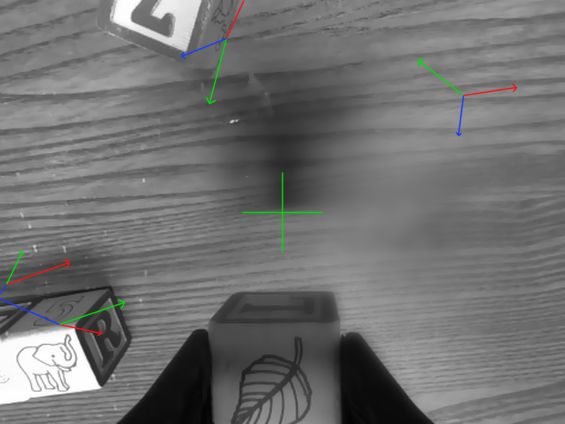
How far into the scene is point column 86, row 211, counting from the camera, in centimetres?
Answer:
Depth: 16.0 centimetres.
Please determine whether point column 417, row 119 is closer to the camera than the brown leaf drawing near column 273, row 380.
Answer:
no
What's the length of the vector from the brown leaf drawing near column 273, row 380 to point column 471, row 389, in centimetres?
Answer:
It comes to 14.1 centimetres.
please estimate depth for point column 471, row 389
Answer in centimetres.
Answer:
18.0 centimetres from the camera.
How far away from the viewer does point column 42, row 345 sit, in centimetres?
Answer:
14.6 centimetres.
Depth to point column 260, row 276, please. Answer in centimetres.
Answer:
That's 16.6 centimetres.
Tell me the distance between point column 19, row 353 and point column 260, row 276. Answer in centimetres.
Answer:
It's about 9.6 centimetres.
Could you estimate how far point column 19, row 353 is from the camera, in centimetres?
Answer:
It's roughly 14.8 centimetres from the lens.
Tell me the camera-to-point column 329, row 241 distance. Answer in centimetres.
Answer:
Its depth is about 15.9 centimetres.
